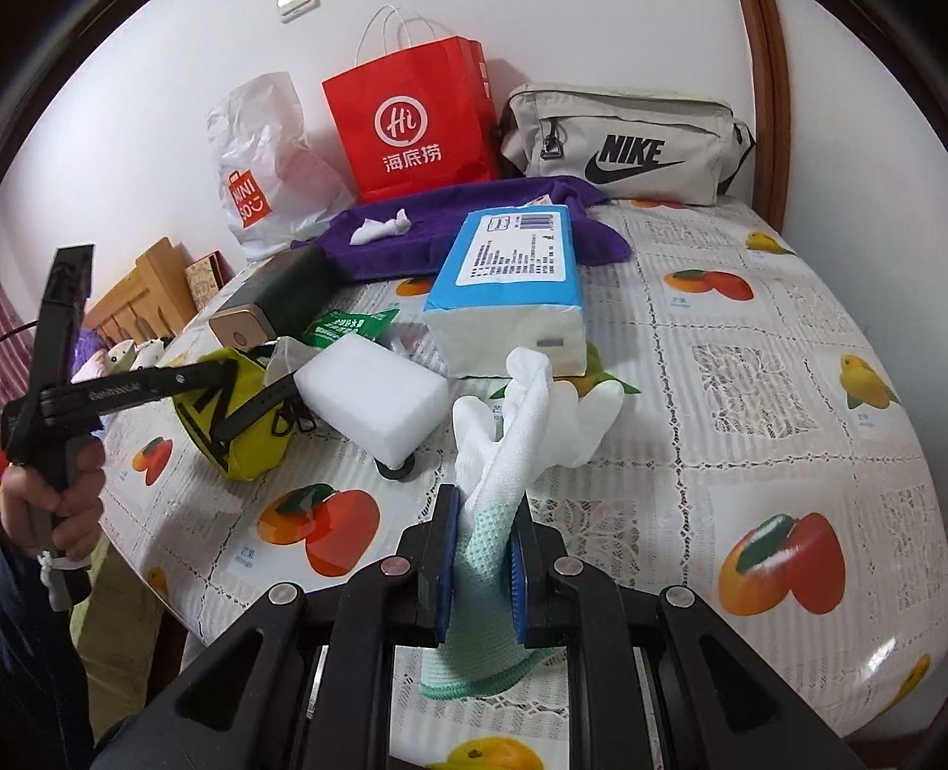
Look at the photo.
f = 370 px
Question: Is the claim 'the white sponge block at (377, 397) is nearer the camera than the Nike pouch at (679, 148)' true?
Answer: yes

Question: If I crop a thin strip at a time from the left side, which of the Nike pouch or the white sponge block at (377, 397) stays in the picture longer?
Answer: the Nike pouch

Question: Sliding the white sponge block at (377, 397) straight sideways in the image until it meets the Nike pouch, which direction would it travel: right or left?
Answer: right

Question: Pulled directly away from the camera, would the Nike pouch lead the way ahead of the white sponge block at (377, 397)?
Answer: yes

